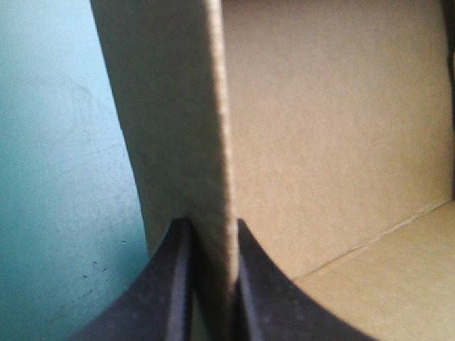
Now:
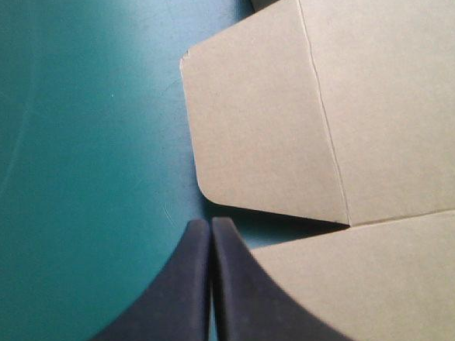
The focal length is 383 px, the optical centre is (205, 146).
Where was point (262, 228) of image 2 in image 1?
out of view
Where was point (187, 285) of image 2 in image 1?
on the gripper
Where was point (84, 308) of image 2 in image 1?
out of view
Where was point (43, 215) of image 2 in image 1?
out of view
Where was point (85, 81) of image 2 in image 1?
out of view
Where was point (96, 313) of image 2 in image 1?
out of view
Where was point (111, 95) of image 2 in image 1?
out of view
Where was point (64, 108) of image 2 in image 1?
out of view
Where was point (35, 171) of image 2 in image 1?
out of view
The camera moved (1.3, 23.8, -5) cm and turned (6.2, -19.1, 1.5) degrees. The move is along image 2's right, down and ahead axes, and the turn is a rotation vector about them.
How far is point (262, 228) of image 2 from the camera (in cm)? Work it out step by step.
Match in image 1: out of view, so can't triangulate
Depth by eye ≈ 28.5 cm
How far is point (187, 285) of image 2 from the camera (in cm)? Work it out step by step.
Match in image 1: it moves with the camera, so can't triangulate
Depth by eye ≈ 8.0 cm
